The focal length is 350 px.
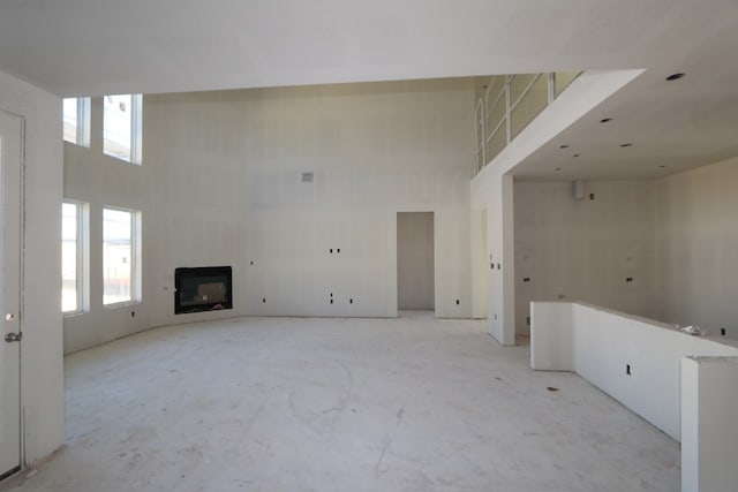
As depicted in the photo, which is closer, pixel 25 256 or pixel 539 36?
pixel 539 36

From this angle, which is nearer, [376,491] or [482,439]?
[376,491]

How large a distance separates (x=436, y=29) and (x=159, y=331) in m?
7.13

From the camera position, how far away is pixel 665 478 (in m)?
2.32

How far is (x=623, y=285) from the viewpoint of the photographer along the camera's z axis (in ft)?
20.7

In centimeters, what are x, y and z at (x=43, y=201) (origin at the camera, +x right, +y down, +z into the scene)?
(-238, -33, 256)

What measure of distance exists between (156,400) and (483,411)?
329cm

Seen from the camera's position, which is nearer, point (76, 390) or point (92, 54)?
point (92, 54)

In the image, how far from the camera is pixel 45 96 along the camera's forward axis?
258 centimetres

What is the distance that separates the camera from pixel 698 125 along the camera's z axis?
343cm

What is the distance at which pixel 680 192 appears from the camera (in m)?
5.63

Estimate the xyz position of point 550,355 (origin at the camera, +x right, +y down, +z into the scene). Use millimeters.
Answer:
(2309, 1393, 4461)

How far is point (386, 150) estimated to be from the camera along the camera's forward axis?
26.9 feet

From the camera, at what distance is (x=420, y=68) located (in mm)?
2361

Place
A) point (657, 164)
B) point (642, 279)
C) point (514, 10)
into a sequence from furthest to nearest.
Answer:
point (642, 279)
point (657, 164)
point (514, 10)

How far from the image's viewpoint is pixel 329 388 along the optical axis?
391 centimetres

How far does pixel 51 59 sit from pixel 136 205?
16.7ft

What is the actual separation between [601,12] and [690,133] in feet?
9.55

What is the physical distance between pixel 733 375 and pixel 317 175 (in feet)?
24.9

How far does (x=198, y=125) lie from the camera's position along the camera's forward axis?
25.4ft

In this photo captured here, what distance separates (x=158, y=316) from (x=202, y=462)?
5.55m

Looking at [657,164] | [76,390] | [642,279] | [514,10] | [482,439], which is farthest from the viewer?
[642,279]

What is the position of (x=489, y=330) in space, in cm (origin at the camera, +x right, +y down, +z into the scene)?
(224, 156, 652)
